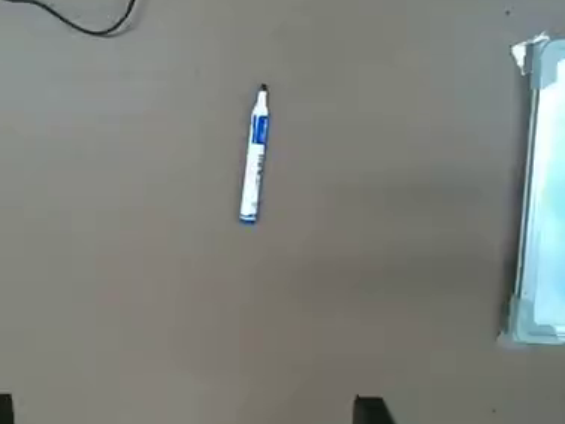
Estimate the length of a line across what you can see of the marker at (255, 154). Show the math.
Physical size ~ 13.8 cm
Edge pixels: (247, 223), (264, 83)
Size in the image = sqrt((264 - 247)**2 + (223 - 83)**2) = 141 px
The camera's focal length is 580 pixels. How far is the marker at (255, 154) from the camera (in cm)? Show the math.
Depth = focal length * physical size / size in the image = 580 * 13.8 / 141 = 56.8 cm
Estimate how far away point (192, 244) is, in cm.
59.6
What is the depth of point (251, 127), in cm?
57.0
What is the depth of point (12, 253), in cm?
60.8
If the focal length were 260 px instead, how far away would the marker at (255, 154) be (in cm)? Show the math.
Depth = focal length * physical size / size in the image = 260 * 13.8 / 141 = 25.4 cm
